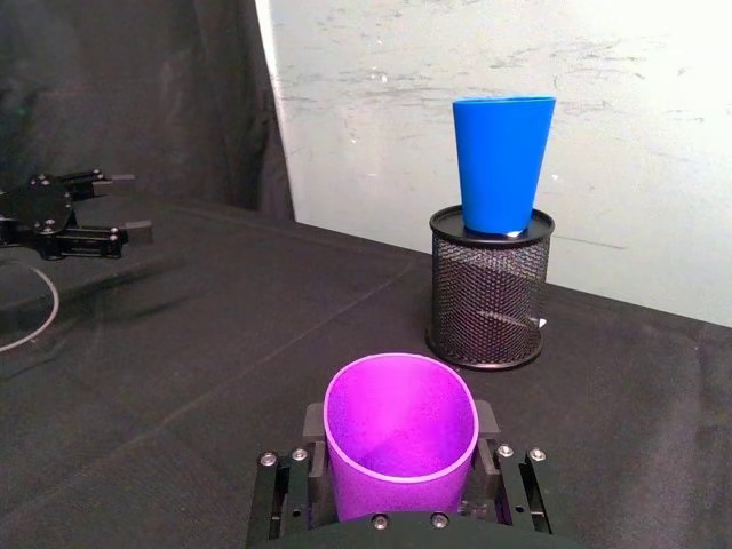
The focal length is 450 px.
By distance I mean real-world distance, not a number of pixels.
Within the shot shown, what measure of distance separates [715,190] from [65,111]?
3.167 ft

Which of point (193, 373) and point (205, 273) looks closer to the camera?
point (193, 373)

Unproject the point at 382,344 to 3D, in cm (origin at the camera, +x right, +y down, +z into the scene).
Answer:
(1.4, 5.5, 35.5)

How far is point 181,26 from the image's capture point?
0.83 meters

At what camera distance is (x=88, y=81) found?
29.79 inches

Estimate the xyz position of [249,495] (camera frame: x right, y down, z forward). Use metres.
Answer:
(-0.060, 0.114, 0.231)

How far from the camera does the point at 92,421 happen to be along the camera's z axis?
290 millimetres

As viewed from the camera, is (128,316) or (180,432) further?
(128,316)

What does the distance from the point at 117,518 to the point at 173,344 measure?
0.17 metres

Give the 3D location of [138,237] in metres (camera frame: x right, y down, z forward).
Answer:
(-0.183, -0.031, 0.362)

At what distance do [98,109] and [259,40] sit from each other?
1.194 feet

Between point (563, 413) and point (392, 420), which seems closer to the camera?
point (392, 420)

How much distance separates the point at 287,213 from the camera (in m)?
1.11

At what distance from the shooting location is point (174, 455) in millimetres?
259

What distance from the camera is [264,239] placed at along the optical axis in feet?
1.98

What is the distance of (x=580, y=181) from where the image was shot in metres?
0.64

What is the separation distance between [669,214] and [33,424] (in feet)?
2.31

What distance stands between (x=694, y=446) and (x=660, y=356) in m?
0.09

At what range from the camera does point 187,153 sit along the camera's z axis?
35.18 inches

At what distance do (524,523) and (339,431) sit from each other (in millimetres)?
67

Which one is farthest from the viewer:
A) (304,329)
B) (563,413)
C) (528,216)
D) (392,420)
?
(304,329)

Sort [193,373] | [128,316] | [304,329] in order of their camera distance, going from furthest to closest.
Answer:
[128,316] > [304,329] > [193,373]

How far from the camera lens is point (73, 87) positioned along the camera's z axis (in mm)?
745
